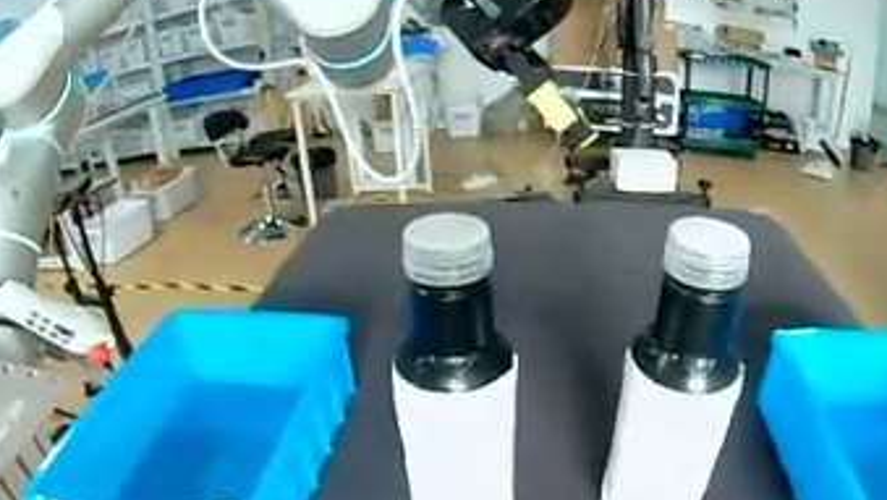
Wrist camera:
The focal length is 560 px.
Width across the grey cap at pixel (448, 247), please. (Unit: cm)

3.8 cm.

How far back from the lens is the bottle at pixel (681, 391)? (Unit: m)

0.249 m.

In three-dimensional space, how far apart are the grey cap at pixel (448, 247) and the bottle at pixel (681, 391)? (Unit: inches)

5.1 in.

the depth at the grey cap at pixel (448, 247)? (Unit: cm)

23.1 cm.

